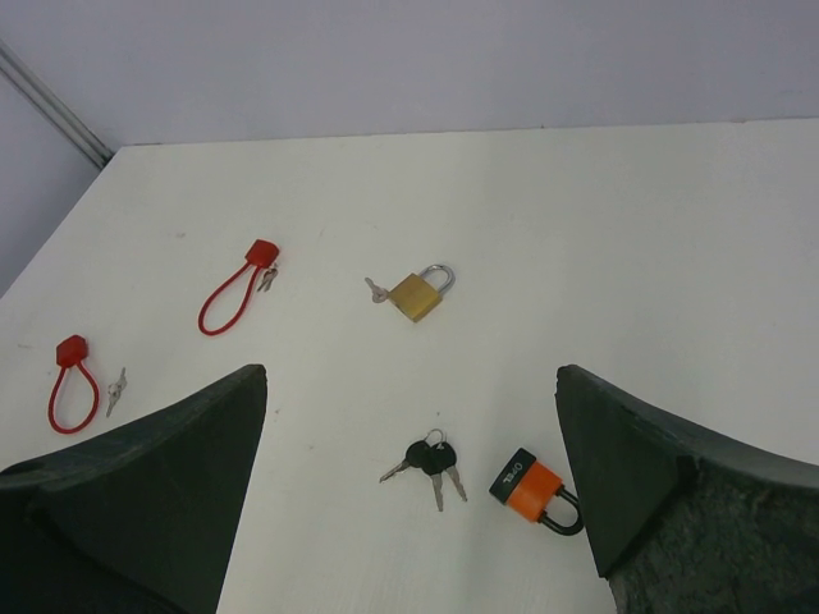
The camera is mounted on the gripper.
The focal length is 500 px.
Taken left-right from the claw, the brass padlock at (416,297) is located 0.002 m to the right.
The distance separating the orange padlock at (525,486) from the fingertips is 0.289 m.
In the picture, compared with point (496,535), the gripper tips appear higher.
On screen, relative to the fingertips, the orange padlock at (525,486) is lower.
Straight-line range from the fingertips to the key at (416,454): 0.324 m.
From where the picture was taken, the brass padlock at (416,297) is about 0.538 m away.
